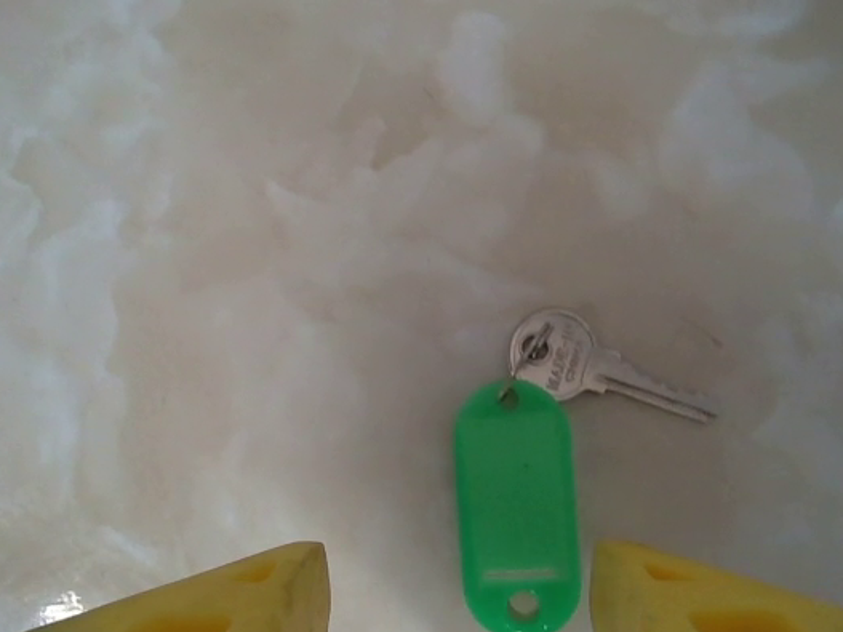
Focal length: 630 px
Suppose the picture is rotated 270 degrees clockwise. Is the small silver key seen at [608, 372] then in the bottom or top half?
top
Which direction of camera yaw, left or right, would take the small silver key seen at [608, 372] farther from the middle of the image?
left
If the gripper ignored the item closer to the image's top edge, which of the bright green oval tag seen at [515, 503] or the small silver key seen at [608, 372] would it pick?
the bright green oval tag
